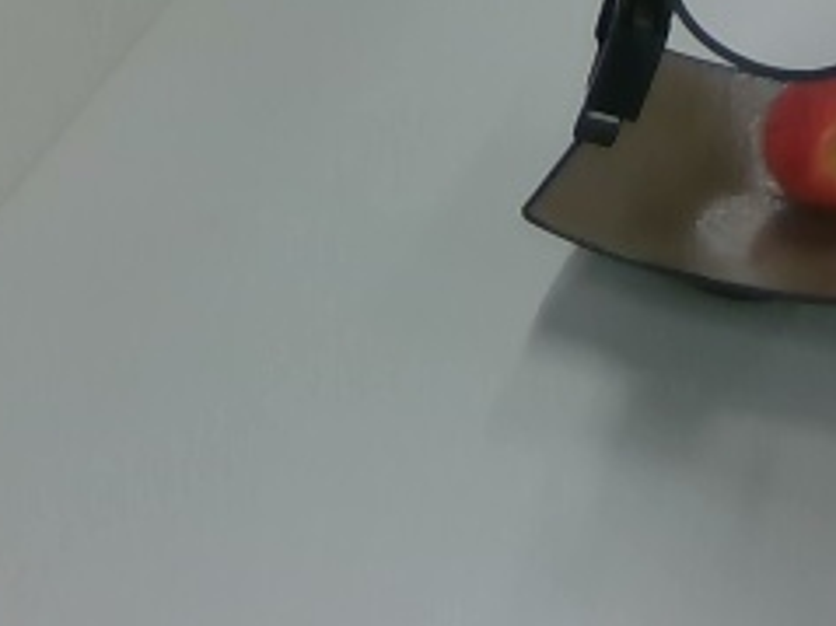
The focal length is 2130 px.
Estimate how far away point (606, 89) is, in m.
1.058
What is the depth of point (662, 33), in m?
1.022
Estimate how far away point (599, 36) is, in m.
1.066
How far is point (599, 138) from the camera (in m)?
1.097
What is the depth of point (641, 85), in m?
1.041
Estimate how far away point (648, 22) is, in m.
1.021
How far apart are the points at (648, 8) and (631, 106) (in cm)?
5.0
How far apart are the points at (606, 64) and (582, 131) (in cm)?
7.4
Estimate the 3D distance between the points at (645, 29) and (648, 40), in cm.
0.6
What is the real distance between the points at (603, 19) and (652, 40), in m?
0.048
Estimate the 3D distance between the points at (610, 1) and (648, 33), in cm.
4.7
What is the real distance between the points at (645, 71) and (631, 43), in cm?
1.7
